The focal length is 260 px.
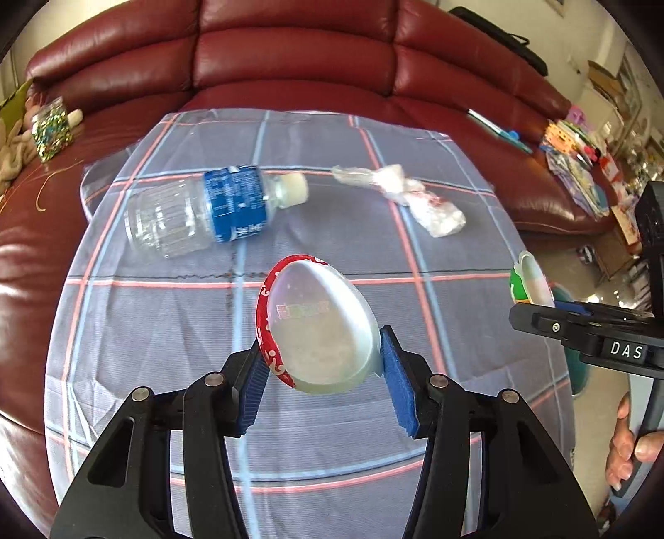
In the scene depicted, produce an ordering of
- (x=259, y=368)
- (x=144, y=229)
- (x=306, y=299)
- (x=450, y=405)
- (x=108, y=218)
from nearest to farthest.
(x=450, y=405), (x=259, y=368), (x=306, y=299), (x=144, y=229), (x=108, y=218)

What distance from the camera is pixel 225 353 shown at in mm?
170

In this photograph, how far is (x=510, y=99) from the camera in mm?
799

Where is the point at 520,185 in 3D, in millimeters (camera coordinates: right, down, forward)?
(580, -247, 559)

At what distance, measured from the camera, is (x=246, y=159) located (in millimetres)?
293

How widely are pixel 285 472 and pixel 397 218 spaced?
26.4cm

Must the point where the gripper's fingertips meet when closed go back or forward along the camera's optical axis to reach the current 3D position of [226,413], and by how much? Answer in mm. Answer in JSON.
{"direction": "back", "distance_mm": 68}

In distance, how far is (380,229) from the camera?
258 mm

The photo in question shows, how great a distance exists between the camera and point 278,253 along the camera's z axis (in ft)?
0.736

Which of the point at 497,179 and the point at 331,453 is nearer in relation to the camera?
the point at 331,453

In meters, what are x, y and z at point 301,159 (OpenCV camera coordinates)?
(-0.029, -0.143, 0.307)

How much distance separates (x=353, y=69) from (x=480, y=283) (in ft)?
2.696

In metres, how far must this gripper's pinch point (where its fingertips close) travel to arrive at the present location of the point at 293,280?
0.033

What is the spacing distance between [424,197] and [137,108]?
2.596 ft

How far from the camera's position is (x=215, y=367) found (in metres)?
0.163

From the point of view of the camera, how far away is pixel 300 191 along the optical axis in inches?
8.62

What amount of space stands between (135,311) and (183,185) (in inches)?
4.46

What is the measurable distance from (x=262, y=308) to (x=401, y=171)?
226 mm

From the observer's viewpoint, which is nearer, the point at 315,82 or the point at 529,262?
the point at 529,262

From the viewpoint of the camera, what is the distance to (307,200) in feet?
0.869

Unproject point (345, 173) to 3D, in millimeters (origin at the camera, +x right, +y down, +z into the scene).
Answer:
(25, -108, 275)

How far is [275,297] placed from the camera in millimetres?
124

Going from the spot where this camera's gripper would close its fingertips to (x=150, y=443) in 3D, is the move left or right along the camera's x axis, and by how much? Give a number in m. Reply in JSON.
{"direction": "left", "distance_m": 0.048}

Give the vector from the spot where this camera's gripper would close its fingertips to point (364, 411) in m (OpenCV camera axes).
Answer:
(0.029, 0.069, 0.032)

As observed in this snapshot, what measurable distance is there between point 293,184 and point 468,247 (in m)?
0.212

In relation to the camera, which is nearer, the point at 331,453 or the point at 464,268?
the point at 331,453

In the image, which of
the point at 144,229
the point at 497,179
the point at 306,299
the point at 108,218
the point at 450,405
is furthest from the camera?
the point at 497,179
